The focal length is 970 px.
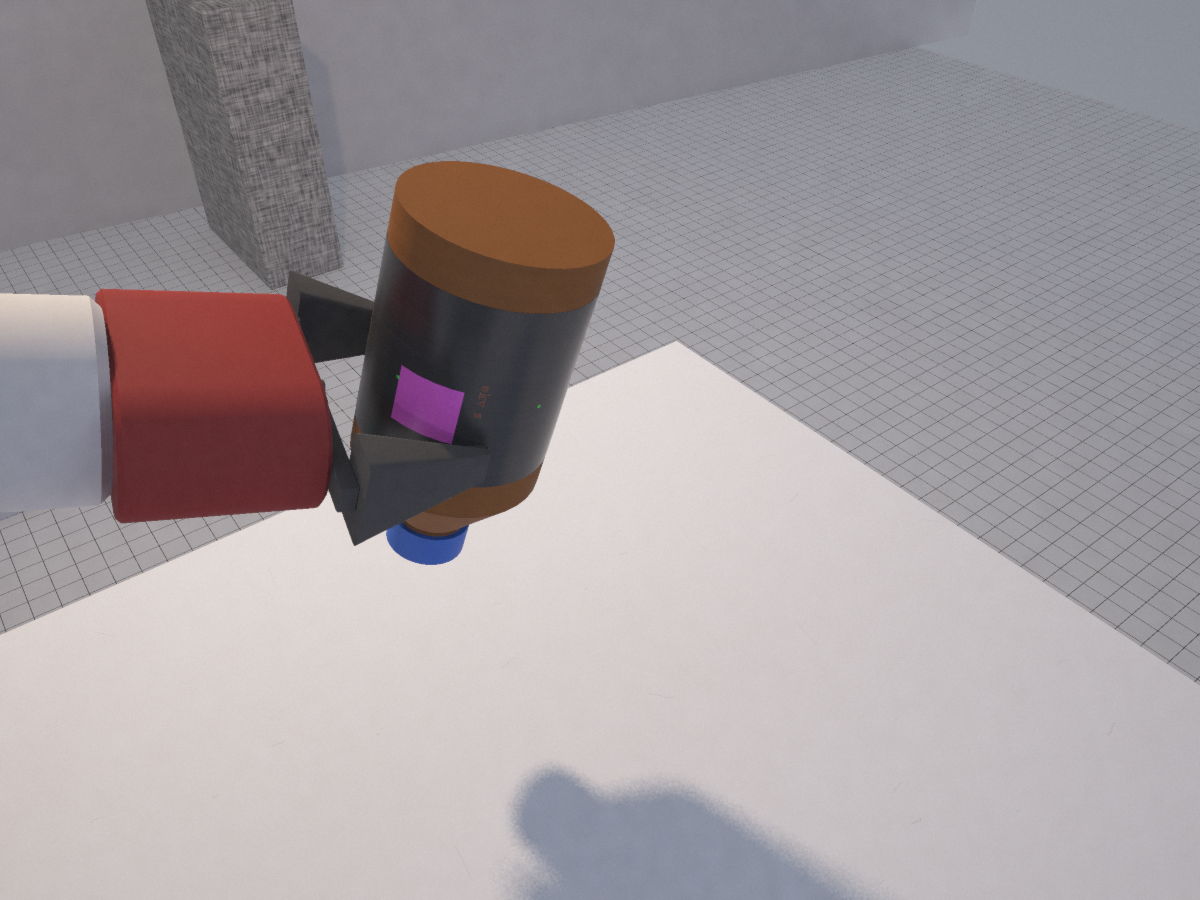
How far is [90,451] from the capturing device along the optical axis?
0.254 metres

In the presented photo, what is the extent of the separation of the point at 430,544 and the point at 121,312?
0.431 feet

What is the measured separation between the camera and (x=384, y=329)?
0.297 meters

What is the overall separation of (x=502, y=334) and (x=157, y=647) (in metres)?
0.267

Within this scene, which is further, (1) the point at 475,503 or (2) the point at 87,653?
(2) the point at 87,653

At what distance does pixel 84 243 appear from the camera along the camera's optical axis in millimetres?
2796

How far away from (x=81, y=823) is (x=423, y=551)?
6.85 inches

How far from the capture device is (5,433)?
242 mm

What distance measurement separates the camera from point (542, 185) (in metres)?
0.320

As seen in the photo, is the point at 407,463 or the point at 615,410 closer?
the point at 407,463

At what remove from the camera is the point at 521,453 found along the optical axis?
0.318 meters

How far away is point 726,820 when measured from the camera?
0.374 meters

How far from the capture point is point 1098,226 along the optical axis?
2.838 m

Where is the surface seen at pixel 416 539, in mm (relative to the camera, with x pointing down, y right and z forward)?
(33, -68, 355)

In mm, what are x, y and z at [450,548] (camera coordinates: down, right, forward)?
(37, -56, 362)

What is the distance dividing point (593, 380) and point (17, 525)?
170.6cm

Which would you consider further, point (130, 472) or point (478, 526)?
point (478, 526)
